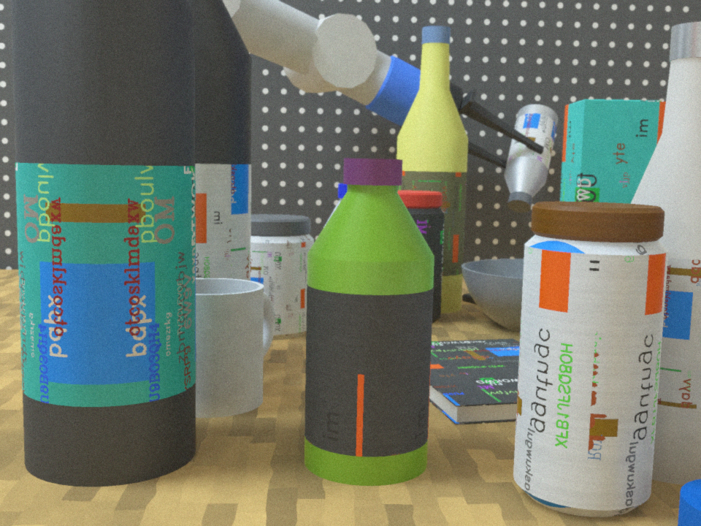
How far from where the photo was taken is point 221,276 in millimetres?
575

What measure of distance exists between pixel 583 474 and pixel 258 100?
84.9cm

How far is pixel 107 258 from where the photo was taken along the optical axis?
0.379 m

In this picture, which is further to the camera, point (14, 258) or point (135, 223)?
point (14, 258)

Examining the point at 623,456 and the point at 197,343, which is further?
the point at 197,343

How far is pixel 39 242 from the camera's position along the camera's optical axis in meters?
0.382

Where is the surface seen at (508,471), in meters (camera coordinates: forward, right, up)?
(0.423, 0.083, -0.109)

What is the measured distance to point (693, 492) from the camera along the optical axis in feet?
1.160

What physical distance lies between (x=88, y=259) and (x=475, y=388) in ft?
0.886

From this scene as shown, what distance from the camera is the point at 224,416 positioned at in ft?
1.648

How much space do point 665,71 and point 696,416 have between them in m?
0.851

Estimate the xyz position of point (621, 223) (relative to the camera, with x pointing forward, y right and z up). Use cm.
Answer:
(35.0, 11.7, 1.7)

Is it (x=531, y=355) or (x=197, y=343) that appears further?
(x=197, y=343)

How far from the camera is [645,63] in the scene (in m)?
1.133

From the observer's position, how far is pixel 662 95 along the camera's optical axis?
3.739 feet

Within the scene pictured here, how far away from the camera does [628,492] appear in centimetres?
36.6

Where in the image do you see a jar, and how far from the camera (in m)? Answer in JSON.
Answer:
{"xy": [590, 356], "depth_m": 0.356}

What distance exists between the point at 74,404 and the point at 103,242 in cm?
7.9
